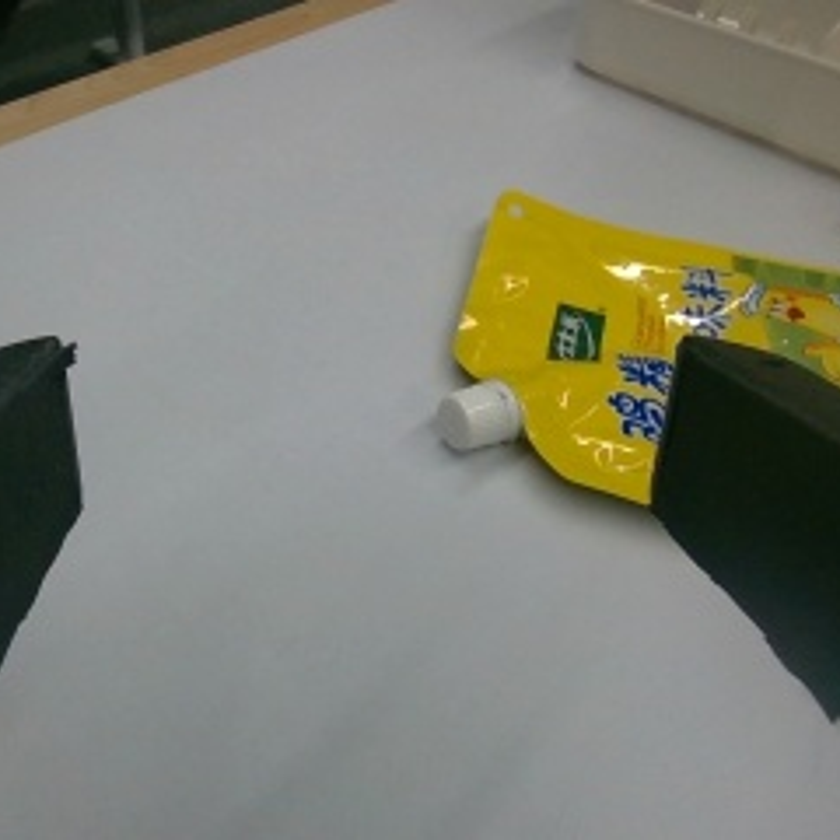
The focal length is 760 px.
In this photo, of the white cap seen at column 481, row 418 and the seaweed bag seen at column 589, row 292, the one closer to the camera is the white cap.
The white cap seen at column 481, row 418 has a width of 28 mm.
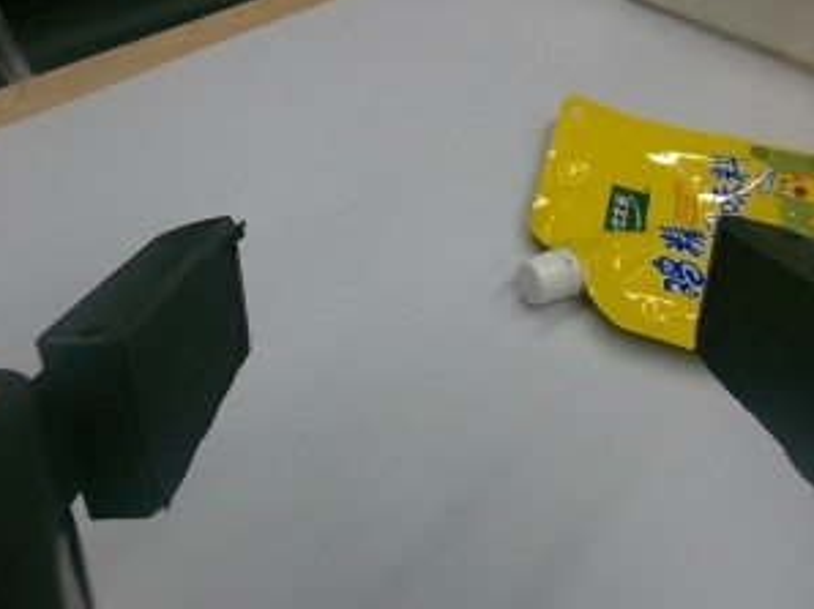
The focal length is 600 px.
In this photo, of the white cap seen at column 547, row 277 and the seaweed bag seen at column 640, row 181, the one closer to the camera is the white cap.
